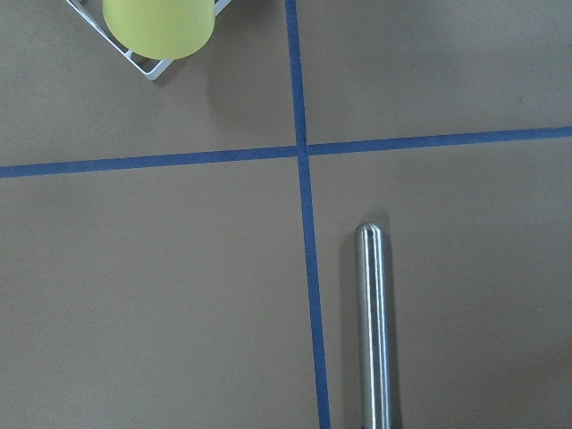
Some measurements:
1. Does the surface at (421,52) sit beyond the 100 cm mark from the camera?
No
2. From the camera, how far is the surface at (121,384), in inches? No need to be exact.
I'd say 14 in.
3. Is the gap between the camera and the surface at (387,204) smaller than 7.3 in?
No
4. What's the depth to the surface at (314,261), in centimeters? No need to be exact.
37 cm or so.
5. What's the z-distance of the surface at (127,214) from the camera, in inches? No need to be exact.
I'd say 14 in.
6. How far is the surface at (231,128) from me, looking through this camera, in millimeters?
374 mm from the camera.
